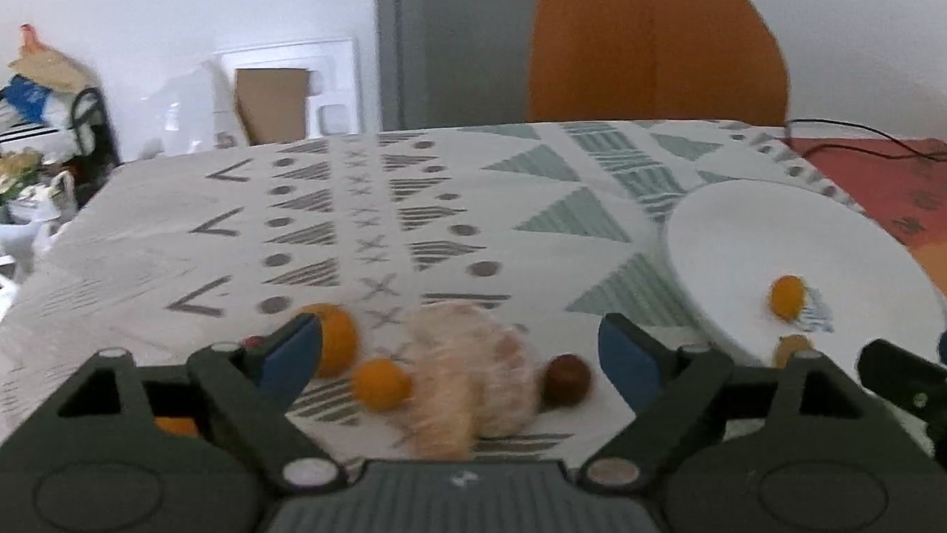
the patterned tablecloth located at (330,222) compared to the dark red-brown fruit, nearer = The dark red-brown fruit
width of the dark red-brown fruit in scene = 2.5 cm
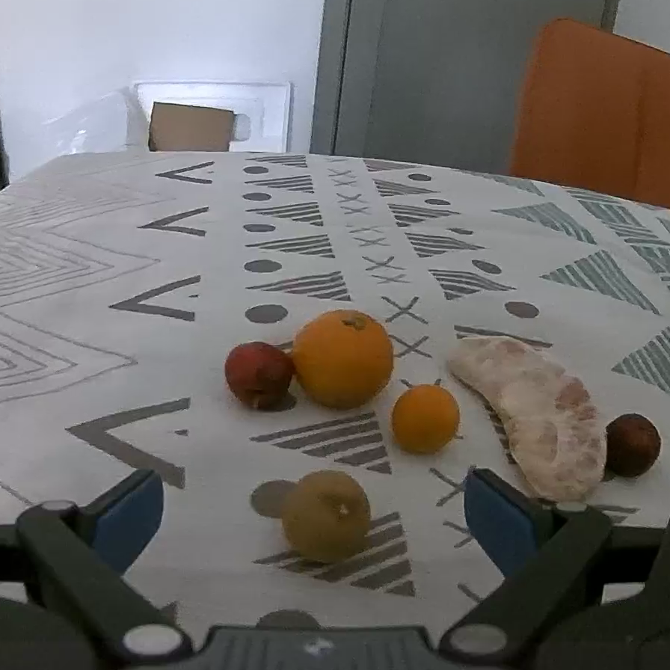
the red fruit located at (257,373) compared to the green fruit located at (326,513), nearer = The green fruit
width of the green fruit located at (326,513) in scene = 2.7 cm
